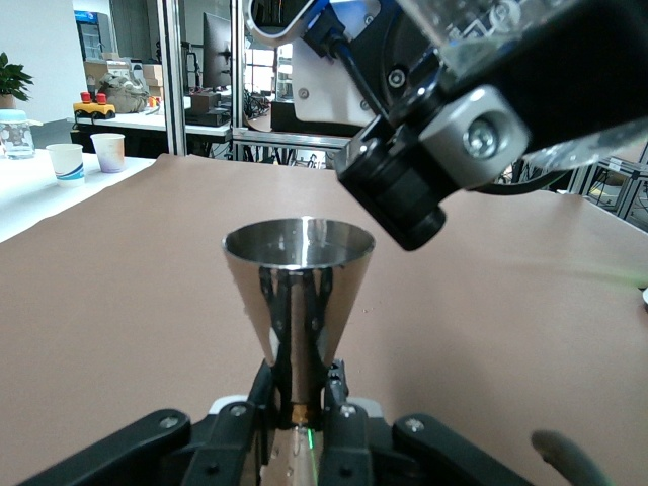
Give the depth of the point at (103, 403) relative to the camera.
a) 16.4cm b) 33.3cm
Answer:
b
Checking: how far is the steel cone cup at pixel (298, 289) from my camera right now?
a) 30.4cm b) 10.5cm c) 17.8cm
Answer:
b
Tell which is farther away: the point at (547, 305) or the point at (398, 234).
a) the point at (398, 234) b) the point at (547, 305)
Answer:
b
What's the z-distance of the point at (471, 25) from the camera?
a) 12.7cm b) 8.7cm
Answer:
a
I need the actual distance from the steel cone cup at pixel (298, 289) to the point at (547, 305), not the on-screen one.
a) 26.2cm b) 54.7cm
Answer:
b
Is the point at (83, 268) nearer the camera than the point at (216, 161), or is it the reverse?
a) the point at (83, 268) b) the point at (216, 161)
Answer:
a
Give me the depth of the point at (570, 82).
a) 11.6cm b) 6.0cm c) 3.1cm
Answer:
a
